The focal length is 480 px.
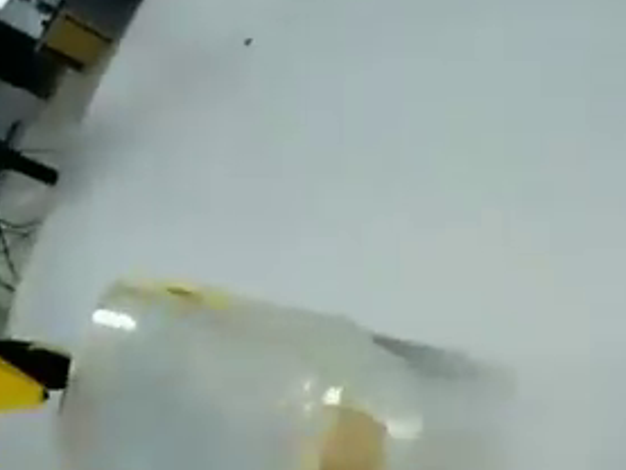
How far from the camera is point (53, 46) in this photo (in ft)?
14.343

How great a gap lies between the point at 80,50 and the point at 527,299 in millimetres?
5430

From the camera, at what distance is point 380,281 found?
0.713ft

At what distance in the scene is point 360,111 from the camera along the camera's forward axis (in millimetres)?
274

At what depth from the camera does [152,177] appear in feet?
1.441

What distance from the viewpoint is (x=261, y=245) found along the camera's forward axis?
11.24 inches

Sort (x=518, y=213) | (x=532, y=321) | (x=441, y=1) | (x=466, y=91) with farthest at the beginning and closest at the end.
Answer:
(x=441, y=1), (x=466, y=91), (x=518, y=213), (x=532, y=321)

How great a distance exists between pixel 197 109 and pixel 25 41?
5.762m

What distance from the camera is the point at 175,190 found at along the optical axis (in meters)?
0.393

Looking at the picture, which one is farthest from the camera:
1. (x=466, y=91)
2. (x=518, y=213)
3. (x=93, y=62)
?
(x=93, y=62)

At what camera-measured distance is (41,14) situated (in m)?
4.564

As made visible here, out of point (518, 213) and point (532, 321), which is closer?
point (532, 321)

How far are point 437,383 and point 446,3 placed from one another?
0.218m

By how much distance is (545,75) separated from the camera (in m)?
0.198

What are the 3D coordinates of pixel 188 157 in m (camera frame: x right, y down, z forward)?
(-0.105, -0.069, 0.400)

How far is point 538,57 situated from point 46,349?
30.8cm

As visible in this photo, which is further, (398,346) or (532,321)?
(398,346)

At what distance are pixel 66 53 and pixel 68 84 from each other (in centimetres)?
37.6

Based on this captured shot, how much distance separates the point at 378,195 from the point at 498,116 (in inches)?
2.85

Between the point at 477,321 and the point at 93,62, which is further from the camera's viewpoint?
the point at 93,62

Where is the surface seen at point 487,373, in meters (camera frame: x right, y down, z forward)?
(0.067, 0.050, 0.167)

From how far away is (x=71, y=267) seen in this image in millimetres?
513

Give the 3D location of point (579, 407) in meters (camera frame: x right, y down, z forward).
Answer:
(0.093, 0.054, 0.138)
